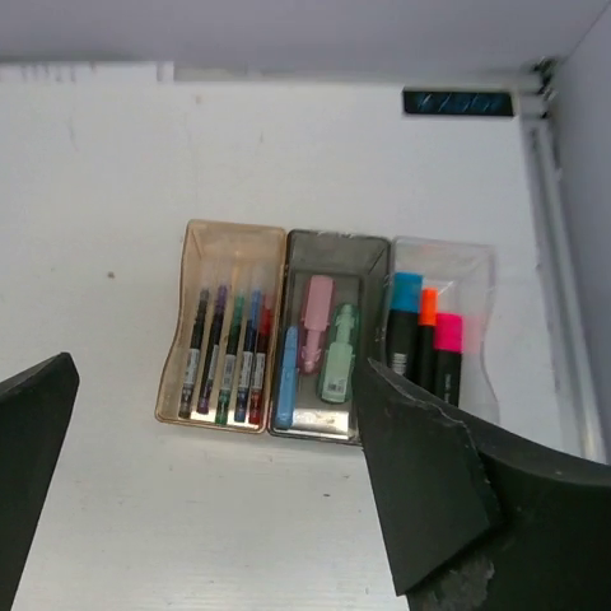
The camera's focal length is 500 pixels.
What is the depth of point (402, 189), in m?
0.473
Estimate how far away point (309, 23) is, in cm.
48.5
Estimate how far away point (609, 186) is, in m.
0.437
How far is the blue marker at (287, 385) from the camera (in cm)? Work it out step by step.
Actual size: about 8.5 cm
Edges: (283, 426), (294, 325)
Size in pixels = sqrt((294 - 283)^2 + (426 - 325)^2) = 102 px
Depth = focal length * actual size / size in pixels = 500 * 8.5 / 102 = 41.7 cm
